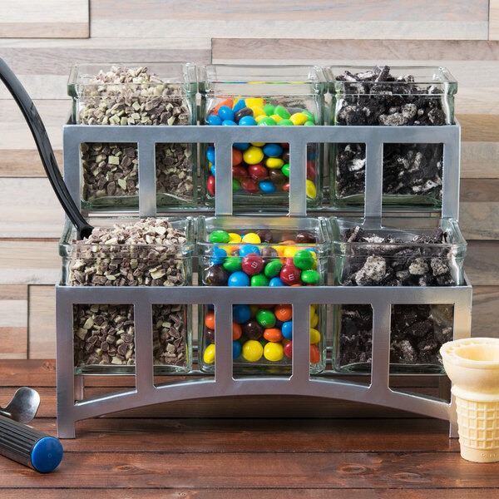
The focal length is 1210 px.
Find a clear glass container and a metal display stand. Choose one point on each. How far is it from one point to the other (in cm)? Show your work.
Clear glass container: at (262, 273), depth: about 89.6 cm
Metal display stand: at (259, 293), depth: about 89.1 cm
Gap in the image plane: about 1.5 cm
Depth gap = 89.6 - 89.1 = 0.5 cm
Total distance = sqrt(gap in the image plane^2 + depth gap^2) = sqrt(1.5^2 + 0.5^2) = 1.6 cm
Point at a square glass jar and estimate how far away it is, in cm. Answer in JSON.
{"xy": [137, 275], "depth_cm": 89.1}
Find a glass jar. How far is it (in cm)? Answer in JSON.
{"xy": [395, 269], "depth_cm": 89.6}
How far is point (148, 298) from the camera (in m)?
0.890
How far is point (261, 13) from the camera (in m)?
1.057
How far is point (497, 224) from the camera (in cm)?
109.2
